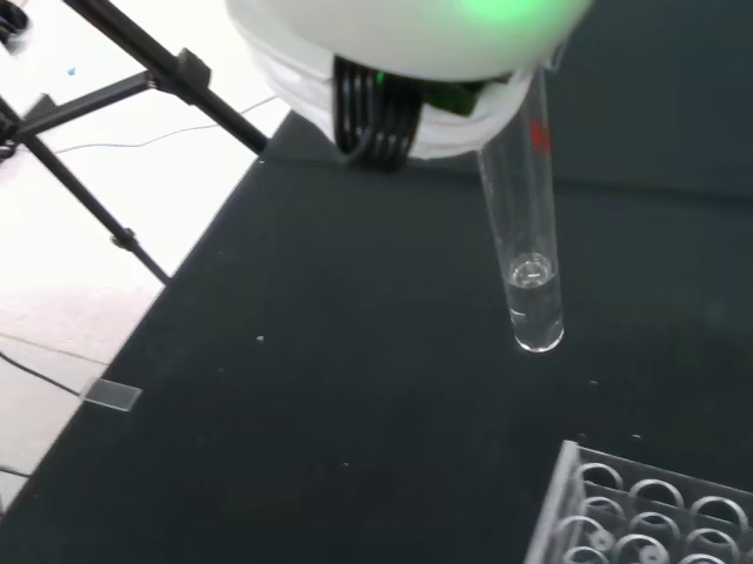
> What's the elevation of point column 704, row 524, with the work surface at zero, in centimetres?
4.8 centimetres.
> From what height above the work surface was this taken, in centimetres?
37.5 centimetres.
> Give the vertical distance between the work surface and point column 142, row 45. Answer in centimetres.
11.0 centimetres.
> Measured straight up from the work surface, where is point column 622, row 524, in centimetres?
3.1 centimetres.
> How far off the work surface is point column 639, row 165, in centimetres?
0.0 centimetres.
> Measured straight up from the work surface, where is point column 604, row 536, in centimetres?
2.4 centimetres.
